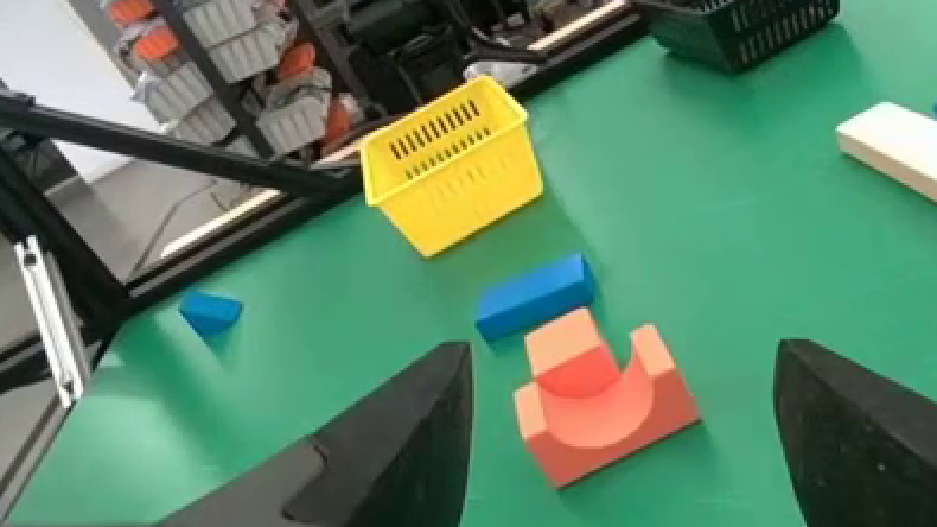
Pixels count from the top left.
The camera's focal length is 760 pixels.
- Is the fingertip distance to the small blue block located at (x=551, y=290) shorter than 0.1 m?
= No
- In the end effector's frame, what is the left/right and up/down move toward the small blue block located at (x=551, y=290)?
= 0.009 m left / 0.103 m down
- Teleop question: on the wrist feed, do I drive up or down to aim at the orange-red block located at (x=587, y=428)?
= down
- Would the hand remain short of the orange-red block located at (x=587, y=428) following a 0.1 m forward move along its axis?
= Yes
